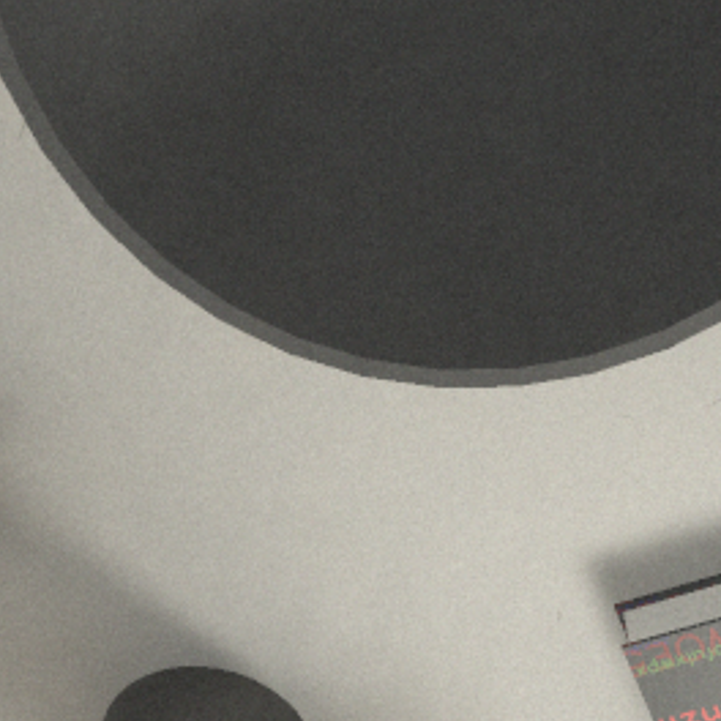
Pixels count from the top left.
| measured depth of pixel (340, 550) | 23.5 centimetres |
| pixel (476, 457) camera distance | 22.0 centimetres |
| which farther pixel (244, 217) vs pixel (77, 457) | Pixel (77, 457) |
